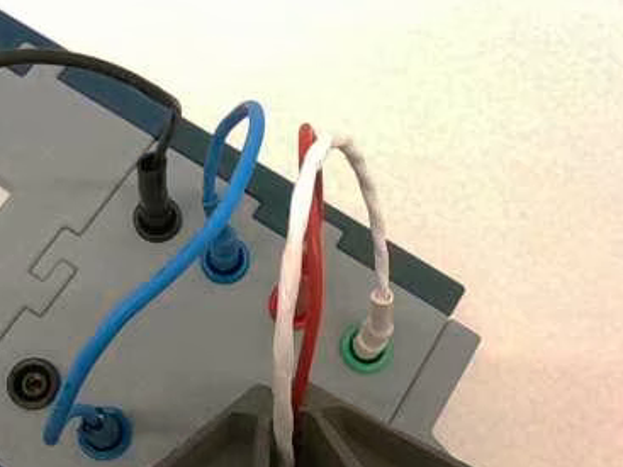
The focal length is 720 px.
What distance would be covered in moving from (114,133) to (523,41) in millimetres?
218

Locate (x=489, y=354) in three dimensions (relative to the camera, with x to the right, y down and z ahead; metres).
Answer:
(0.070, 0.049, 0.295)

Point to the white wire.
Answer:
[299, 221]

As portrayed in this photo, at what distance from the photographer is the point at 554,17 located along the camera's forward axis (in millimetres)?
360

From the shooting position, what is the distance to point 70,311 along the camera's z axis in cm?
19.2

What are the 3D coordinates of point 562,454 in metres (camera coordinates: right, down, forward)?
(0.096, 0.086, 0.283)

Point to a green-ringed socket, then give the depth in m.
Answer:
(367, 343), 0.190 m

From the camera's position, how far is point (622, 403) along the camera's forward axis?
294mm

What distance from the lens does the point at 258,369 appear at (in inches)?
7.61

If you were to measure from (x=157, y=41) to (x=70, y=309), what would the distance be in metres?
0.175

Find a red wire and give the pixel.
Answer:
[306,291]

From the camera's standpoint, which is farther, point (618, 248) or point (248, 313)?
point (618, 248)

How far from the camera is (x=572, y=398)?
29.2 cm

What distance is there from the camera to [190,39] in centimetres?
33.2

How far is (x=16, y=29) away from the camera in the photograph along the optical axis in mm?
223

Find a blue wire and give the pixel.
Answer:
(179,265)

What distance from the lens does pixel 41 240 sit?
7.82 inches

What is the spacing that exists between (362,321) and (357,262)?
1.7 cm

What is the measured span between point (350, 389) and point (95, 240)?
0.082 meters

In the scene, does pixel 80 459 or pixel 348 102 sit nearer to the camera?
pixel 80 459

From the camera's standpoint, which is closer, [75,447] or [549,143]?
[75,447]
